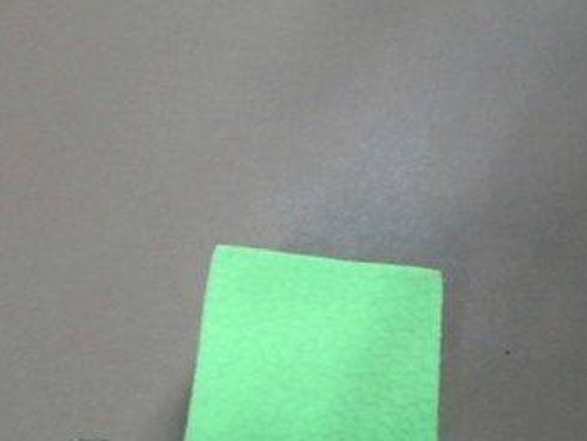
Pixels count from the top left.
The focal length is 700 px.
What's the z-distance of the green block @ column 314, row 380 from the camera? Use centimetres. 16.6
What's the z-distance of the spot at pixel column 94, row 389 from the camera? Use centimetres. 22.1
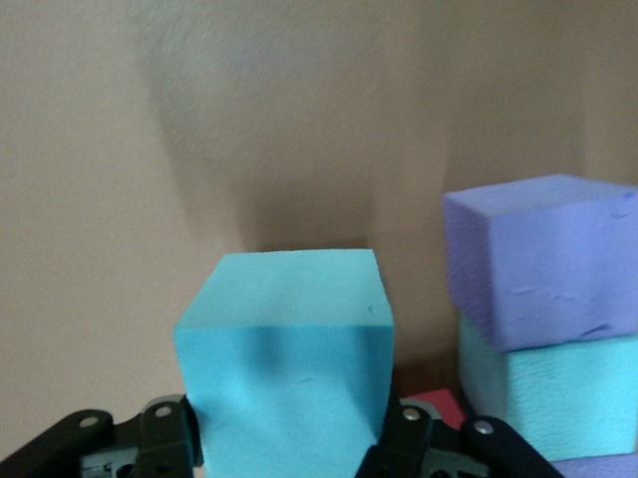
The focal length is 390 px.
What's the z-distance of the purple block @ column 544, row 260 from the camera? Use centimetres. 14.7
What's the z-distance of the light blue block @ column 284, row 349 from the camera? Use centimetres. 10.7
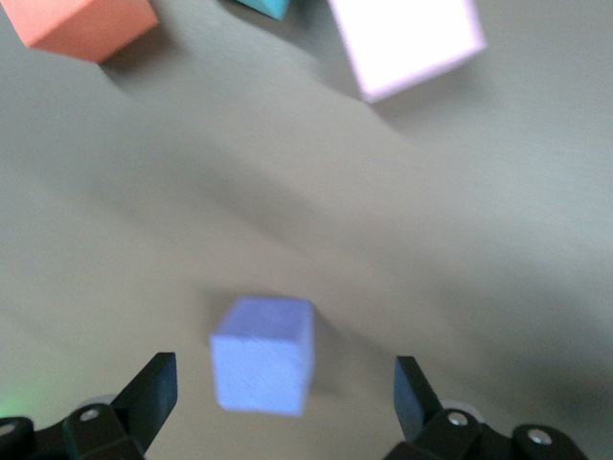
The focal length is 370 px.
What's the z-distance of the orange block @ column 82, row 25 from the camera? Use centimetres. 22.1
What's the z-distance of the pink block @ column 408, row 38 from the camera? Use centimetres. 18.2
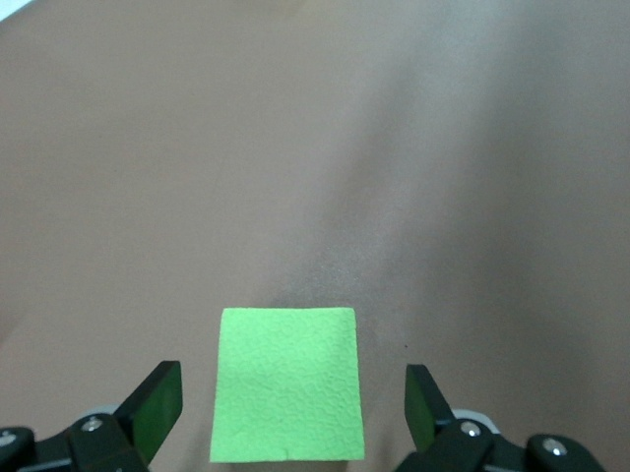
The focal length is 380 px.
What's the z-distance of the spot at pixel column 563, row 237 from the camera? Use centimetres. 25.4
What's the z-distance of the spot at pixel column 283, row 427 from the camera? Use centimetres. 14.8
